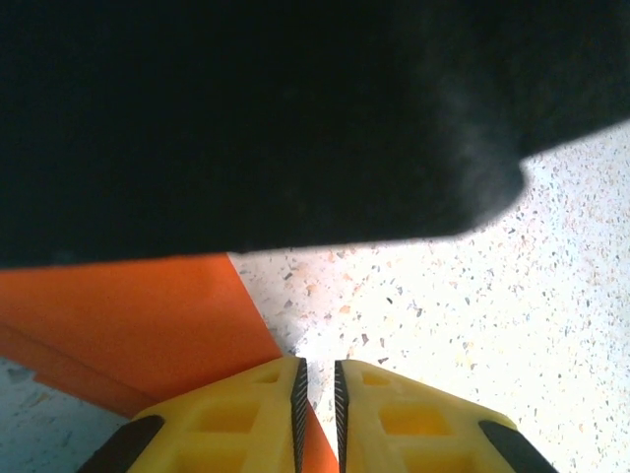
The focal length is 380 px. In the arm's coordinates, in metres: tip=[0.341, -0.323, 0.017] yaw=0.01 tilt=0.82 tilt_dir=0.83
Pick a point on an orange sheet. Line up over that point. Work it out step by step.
Orange sheet: at (162, 327)
Where the gripper would land: (303, 370)
Offset right in the image ≈ -0.036 m
Offset up in the image ≈ 0.014 m
Image right, in the arm's axes = (cos(yaw), sin(yaw)) = (cos(0.01), sin(0.01)) = (1.000, 0.010)
Image up, in the arm's axes = (-sin(yaw), cos(yaw)) = (-0.010, 1.000)
Move = offset right × image right + offset up × image up = -0.036 × (1.000, 0.010) + 0.014 × (-0.010, 1.000) = (-0.036, 0.014) m
New position = tip + move = (0.341, -0.323) + (-0.036, 0.014) = (0.305, -0.309) m
Distance to move = √((-0.036)² + 0.014²) = 0.039 m
Lined up before moving (within 0.02 m)? 0.039 ≥ 0.02, so no
